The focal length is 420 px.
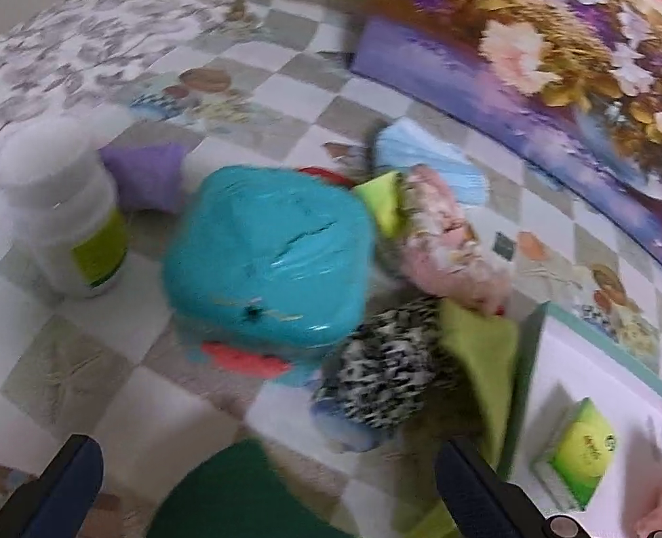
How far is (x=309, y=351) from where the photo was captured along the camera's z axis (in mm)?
166

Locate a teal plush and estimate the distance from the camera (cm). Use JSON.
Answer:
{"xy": [268, 258], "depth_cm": 16.2}

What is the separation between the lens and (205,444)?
0.20 meters

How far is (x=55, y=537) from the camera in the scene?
6.0 centimetres

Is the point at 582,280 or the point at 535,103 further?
the point at 535,103

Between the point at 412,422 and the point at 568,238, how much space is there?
254 millimetres

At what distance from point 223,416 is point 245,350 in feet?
0.19

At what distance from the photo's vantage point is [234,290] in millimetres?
153

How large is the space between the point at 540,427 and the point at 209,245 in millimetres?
238

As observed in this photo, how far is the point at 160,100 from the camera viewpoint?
13.21 inches

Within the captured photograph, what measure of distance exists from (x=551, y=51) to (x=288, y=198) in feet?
1.15

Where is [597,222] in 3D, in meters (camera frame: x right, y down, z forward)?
(0.295, -0.059, 0.390)

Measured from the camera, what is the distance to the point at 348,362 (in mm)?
211

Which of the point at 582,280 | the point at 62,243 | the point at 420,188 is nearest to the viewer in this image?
the point at 62,243

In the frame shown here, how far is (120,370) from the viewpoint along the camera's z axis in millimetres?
205

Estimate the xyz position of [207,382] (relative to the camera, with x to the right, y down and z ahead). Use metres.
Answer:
(-0.067, 0.062, 0.214)

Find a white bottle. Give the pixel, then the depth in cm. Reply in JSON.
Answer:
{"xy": [67, 210], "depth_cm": 16.5}

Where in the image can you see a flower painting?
(607,26)

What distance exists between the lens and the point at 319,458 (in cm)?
20.6

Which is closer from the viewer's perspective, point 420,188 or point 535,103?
point 420,188

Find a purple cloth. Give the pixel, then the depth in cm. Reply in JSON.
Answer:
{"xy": [150, 171], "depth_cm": 25.2}
